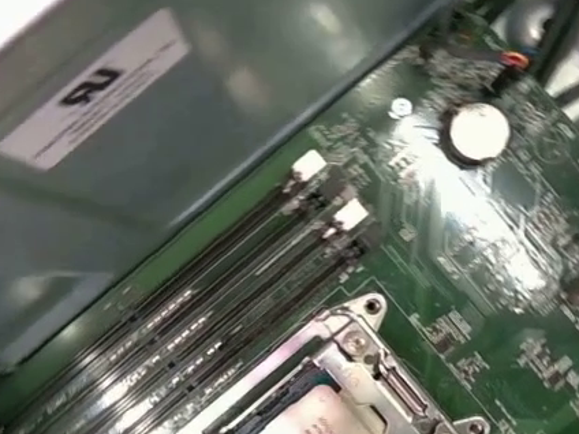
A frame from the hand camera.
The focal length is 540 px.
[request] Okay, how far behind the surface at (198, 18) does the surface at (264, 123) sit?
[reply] About 7.7 cm further away.
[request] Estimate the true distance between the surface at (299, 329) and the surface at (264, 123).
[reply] Looks like 7.0 cm.
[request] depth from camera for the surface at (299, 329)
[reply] I'd estimate 18.3 cm.
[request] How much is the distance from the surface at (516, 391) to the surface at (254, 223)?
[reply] Roughly 10.8 cm.
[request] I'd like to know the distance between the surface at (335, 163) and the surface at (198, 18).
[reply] ~11.2 cm
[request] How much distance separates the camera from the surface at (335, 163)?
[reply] Somewhere near 19.1 cm.
